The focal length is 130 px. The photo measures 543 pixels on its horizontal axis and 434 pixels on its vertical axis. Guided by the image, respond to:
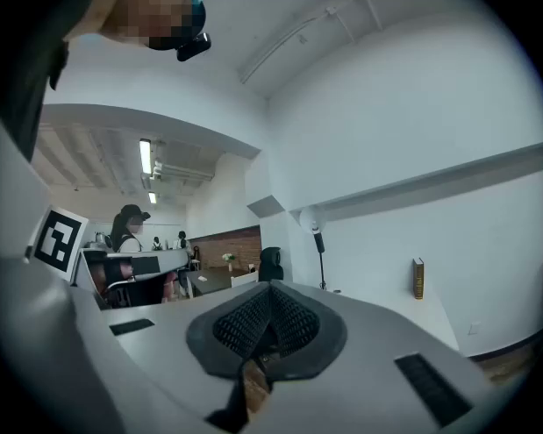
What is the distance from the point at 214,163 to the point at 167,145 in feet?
3.89

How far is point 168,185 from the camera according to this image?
3.60 meters

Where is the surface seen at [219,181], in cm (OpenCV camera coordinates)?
(-112.7, -76.3, 272.9)

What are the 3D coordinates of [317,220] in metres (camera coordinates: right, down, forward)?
(0.245, 0.019, 0.689)

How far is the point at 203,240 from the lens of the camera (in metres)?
3.94

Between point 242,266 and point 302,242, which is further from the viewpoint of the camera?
point 242,266

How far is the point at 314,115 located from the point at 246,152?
30.40 inches

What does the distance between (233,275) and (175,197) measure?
5.07 m

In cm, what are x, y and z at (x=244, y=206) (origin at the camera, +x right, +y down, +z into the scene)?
(-40.0, -15.5, 192.0)

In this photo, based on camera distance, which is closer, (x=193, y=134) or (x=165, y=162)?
(x=193, y=134)

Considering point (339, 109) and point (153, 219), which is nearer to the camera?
point (339, 109)

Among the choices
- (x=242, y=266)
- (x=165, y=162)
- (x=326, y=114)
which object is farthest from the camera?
(x=165, y=162)

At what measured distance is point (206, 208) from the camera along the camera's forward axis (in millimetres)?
3305

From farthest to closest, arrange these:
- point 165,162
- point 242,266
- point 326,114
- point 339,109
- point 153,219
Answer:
point 153,219, point 165,162, point 242,266, point 326,114, point 339,109

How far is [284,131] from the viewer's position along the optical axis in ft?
4.22

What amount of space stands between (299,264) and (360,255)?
1.773 ft

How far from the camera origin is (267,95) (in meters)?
1.45

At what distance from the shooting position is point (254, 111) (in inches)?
52.20

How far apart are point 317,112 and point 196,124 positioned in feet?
3.44

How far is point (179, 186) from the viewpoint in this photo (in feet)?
13.10

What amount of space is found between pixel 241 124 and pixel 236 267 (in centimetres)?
219.0

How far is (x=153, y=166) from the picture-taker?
222.4 cm

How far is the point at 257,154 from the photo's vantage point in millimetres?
1330
